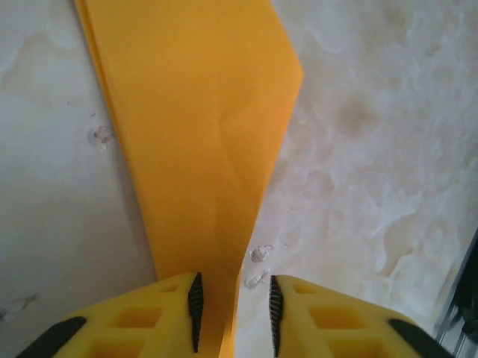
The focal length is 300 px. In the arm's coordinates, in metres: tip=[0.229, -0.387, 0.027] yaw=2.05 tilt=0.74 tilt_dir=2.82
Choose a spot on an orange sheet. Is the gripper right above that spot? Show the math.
Orange sheet: at (199, 77)
Spot straight below the gripper: (217, 278)
Gap right in the picture ≈ -0.008 m
Gap up in the picture ≈ 0.071 m
Picture right, in the arm's axes = (cos(yaw), sin(yaw)) = (cos(2.05), sin(2.05)) = (-0.461, 0.887)
Picture up, in the arm's axes = (-sin(yaw), cos(yaw)) = (-0.887, -0.461)
Move = gap right · picture right + gap up · picture up = -0.008 · (-0.461, 0.887) + 0.071 · (-0.887, -0.461) = (-0.059, -0.040) m
Target = tip + move = (0.229, -0.387) + (-0.059, -0.040) = (0.170, -0.427) m
Length of the move = √((-0.059)² + (-0.040)²) = 0.071 m
Lined up (within 0.02 m)? 0.071 ≥ 0.02, so no
